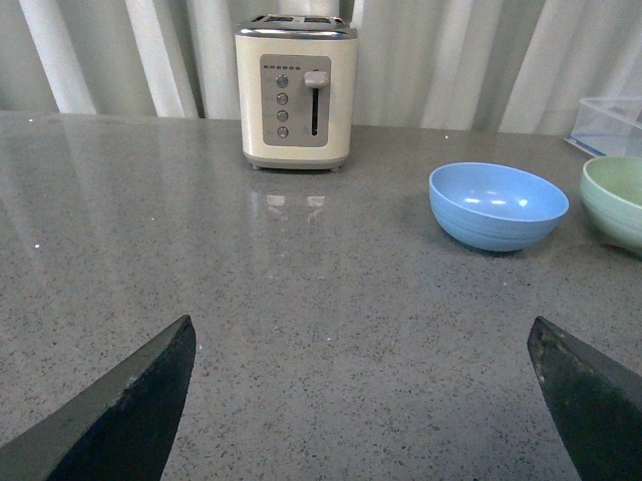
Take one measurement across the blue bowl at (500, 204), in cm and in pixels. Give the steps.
True span ≈ 12.4 cm
Edge pixels: (429, 199), (563, 216)
Apparent span = √((563 - 429)² + (216 - 199)²) = 135 px
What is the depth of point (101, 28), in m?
0.722
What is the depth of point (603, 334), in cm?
31.4
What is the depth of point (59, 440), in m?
0.060
